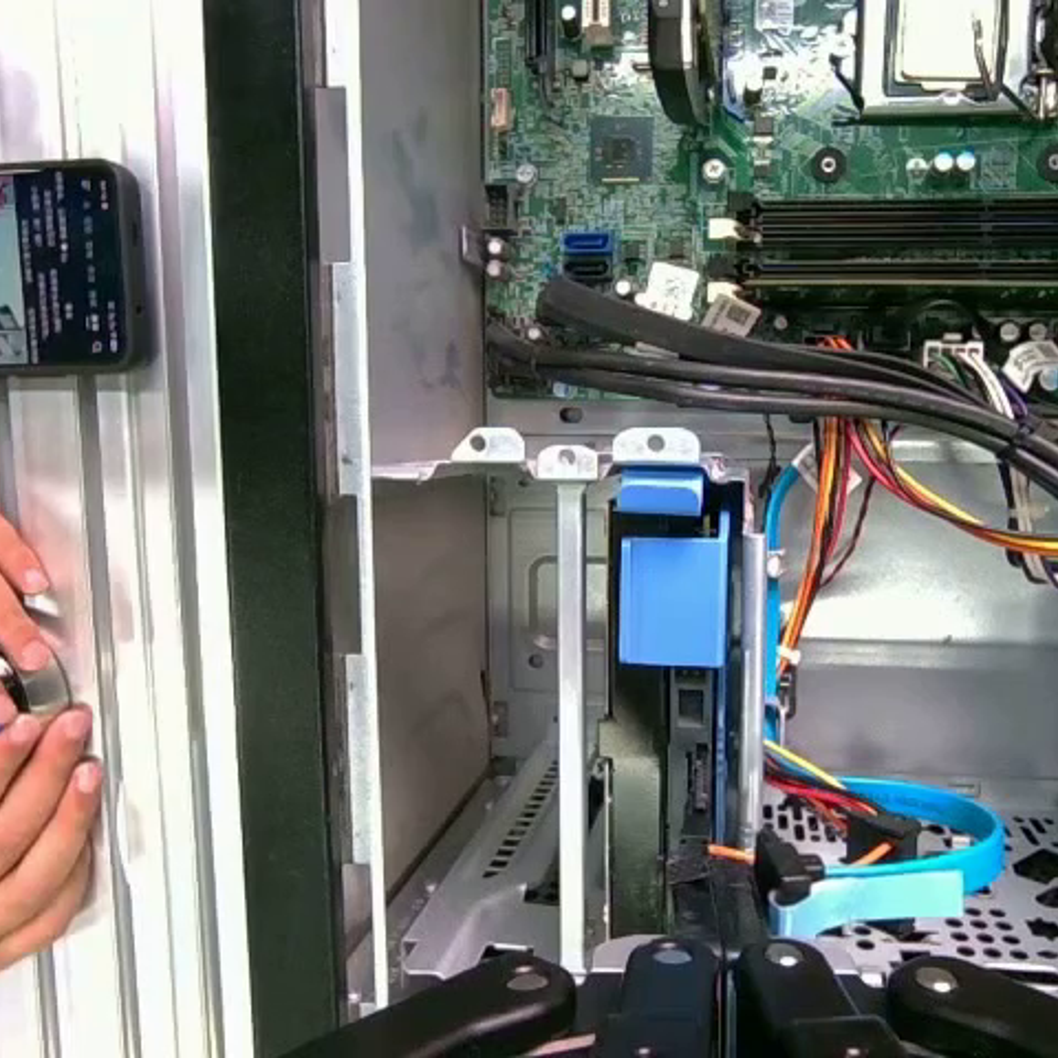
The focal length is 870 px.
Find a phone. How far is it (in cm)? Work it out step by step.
Pixel: (49, 265)
Edge pixels: (51, 162), (51, 371)
Apparent span = 371 − 162 = 209 px
Actual span ≈ 7.9 cm
Distance from the camera = focal length × actual span / apparent span = 870 × 7.9 / 209 = 32.9 cm
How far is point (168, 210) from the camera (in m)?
0.339
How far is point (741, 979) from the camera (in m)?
0.110
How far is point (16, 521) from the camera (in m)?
0.363
